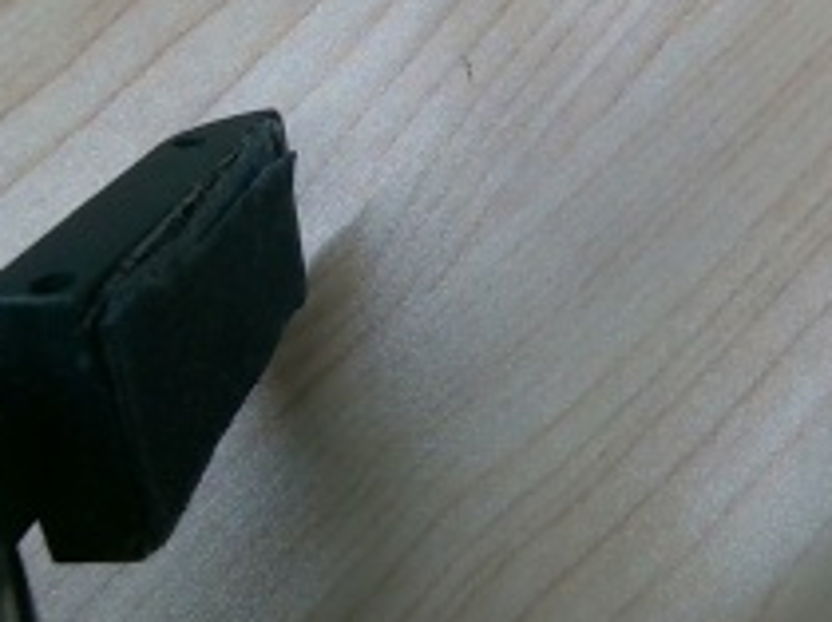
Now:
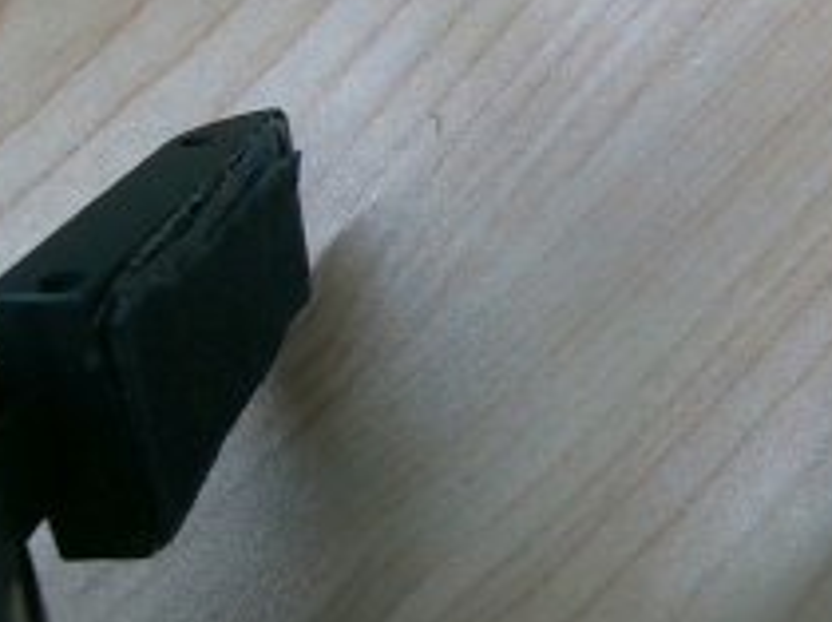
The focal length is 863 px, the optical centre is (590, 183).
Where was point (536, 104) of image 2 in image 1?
[564, 51]
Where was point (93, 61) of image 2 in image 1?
[130, 11]
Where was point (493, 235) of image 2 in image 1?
[524, 174]
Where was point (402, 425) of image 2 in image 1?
[439, 354]
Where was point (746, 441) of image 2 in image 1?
[774, 367]
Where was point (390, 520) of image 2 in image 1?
[430, 443]
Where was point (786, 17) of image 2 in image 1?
out of view
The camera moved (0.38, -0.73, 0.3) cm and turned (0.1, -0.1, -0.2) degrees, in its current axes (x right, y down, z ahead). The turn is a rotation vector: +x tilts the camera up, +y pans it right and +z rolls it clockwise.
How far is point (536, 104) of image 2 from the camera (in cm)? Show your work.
Match in image 1: (564, 51)
Lens distortion: small
Corrected for the turn = (564, 51) rotated by (-0.1, 0.1, 0.2) degrees = (566, 52)
Disparity in y = 52 - 104 = -52 px
Pixels from centre = 52 - 183 = -131 px
Depth = (focal length * move down - pixels from centre * move ahead) / disparity = (863 * (-0.73) - (-131) * 0.3) / (-52) = (-629.99 - (-39.3)) / (-52) = -590.69 / (-52) = 11.4 cm
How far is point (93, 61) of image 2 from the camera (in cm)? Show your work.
Match in image 1: (130, 11)
Lens distortion: small
Corrected for the turn = (130, 11) rotated by (-0.1, 0.1, 0.2) degrees = (133, 11)
Disparity in y = 11 - 61 = -50 px
Pixels from centre = 11 - 183 = -172 px
Depth = (focal length * move down - pixels from centre * move ahead) / disparity = (863 * (-0.73) - (-172) * 0.3) / (-50) = (-629.99 - (-51.6)) / (-50) = -578.39 / (-50) = 11.6 cm
